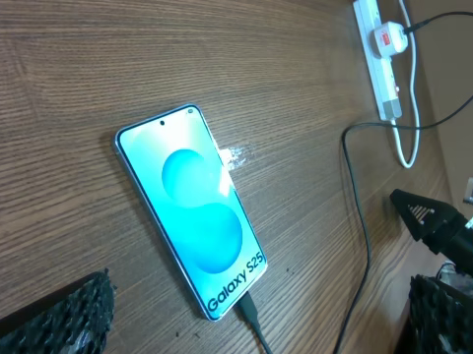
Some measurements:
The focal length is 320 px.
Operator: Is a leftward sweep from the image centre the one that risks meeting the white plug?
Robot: No.
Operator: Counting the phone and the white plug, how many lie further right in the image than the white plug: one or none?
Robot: None.
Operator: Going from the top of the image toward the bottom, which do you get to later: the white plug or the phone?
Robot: The phone.
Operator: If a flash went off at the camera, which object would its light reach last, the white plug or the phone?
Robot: The white plug.
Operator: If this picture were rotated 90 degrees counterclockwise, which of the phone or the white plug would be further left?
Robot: The white plug.
